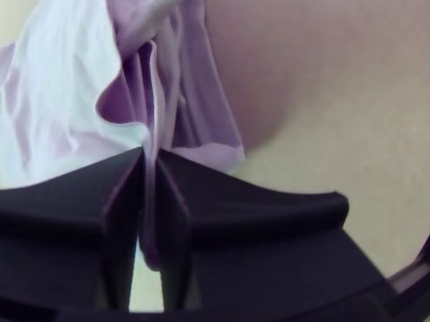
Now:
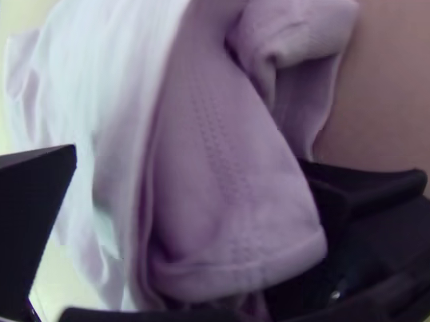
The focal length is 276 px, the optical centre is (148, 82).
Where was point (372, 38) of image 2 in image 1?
out of view
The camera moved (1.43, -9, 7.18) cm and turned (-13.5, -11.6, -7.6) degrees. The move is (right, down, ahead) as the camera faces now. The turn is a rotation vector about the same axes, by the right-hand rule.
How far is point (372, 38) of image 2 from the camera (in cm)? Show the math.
Match in image 1: out of view, so can't triangulate
Depth ≈ 7.0 cm
